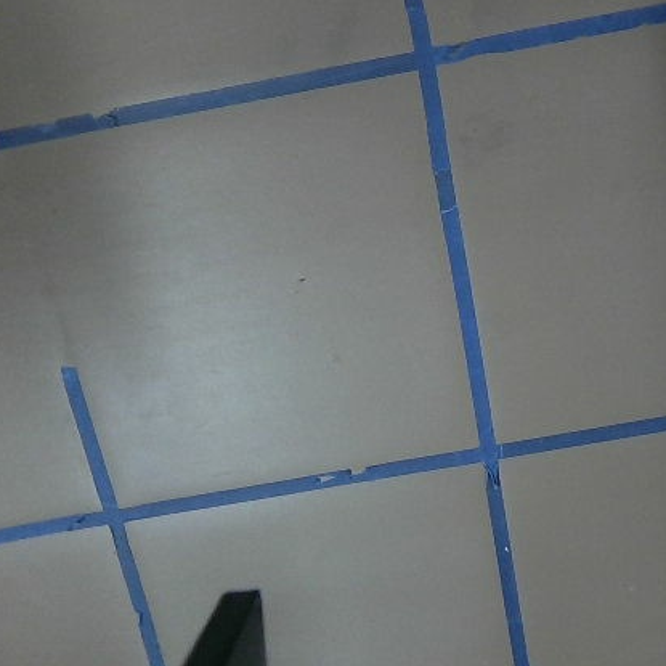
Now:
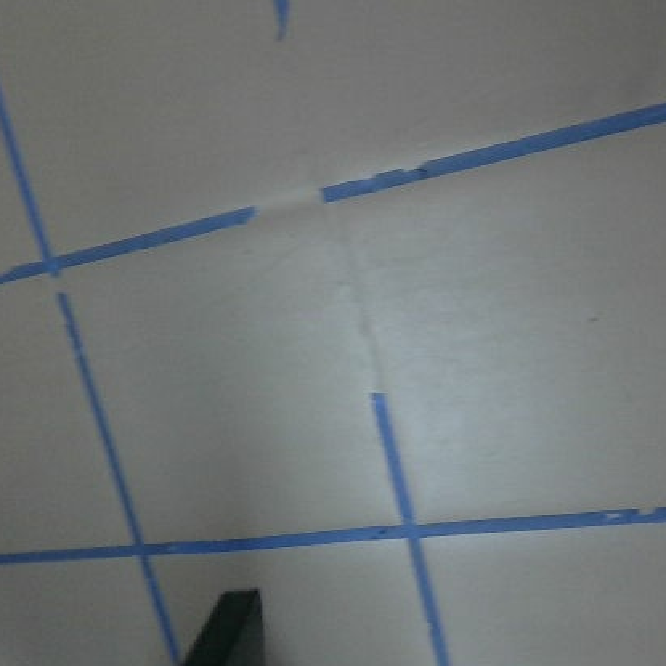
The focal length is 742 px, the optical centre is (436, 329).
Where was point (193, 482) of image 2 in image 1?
out of view
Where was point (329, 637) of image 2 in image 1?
[21, 646]
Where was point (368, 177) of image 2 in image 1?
[49, 122]
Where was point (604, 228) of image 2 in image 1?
[309, 186]
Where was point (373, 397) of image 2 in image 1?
[62, 371]
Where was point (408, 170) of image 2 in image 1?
[96, 117]
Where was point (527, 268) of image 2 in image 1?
[231, 226]
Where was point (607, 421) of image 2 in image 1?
[319, 383]
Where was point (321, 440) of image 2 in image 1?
[1, 422]
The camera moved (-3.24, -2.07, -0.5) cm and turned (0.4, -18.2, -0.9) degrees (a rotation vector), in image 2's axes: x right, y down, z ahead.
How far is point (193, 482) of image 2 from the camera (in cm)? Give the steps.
Same point in image 1: out of view, so can't triangulate
Estimated depth ≈ 57.1 cm
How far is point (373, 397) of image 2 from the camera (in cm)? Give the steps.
Same point in image 1: (62, 371)
Lens distortion: small
Corrected for the turn = (62, 371) rotated by (-0.4, 18.2, 0.9) degrees = (324, 368)
Disparity in x = 324 - 373 = -49 px
Pixels from centre = 324 - 436 = -112 px
Depth = (focal length * move right - pixels from centre * move ahead) / disparity = (742 * (-3.24) - (-112) * (-0.5)) / (-49) = (-2404.08 - 56) / (-49) = -2460.08 / (-49) = 50.2 cm
